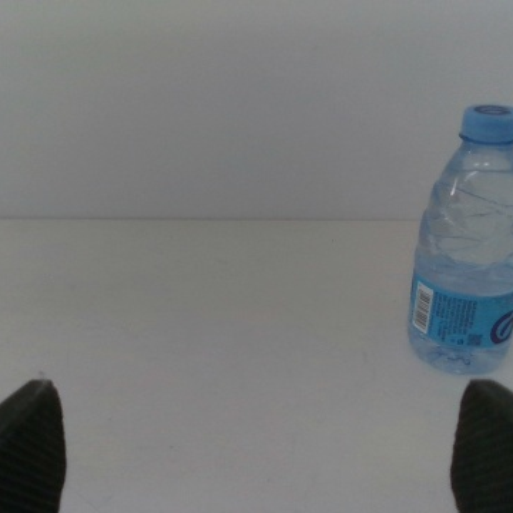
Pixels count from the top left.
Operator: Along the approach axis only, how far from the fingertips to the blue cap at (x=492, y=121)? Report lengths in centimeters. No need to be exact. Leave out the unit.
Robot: 25
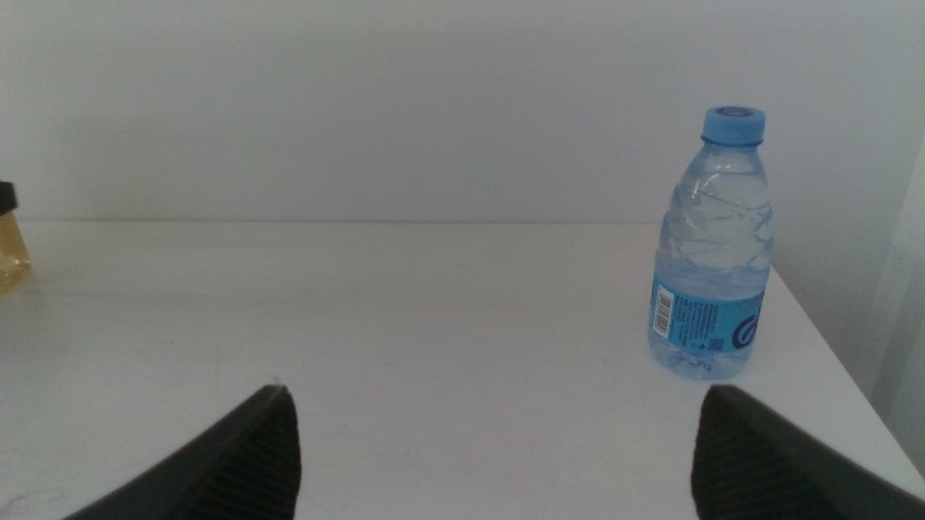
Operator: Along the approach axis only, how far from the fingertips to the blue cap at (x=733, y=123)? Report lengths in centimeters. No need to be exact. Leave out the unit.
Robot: 25
